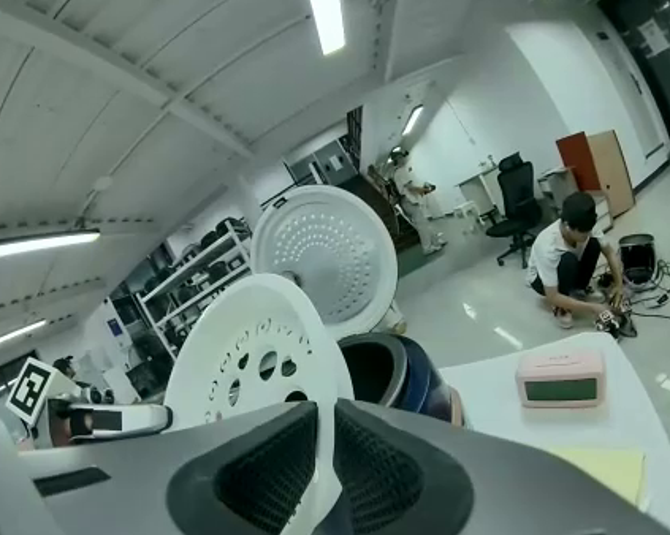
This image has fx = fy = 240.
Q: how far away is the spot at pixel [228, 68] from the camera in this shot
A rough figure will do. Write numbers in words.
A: One hundred sixty-three centimetres.
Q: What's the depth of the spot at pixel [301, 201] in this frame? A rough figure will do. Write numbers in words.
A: Thirty-eight centimetres.
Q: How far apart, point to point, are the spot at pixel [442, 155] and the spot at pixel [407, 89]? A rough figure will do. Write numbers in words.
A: One hundred forty-four centimetres.
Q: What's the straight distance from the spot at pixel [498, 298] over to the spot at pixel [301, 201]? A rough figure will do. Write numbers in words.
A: Two hundred twenty centimetres.
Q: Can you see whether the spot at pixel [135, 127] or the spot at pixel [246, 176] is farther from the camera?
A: The spot at pixel [246, 176].
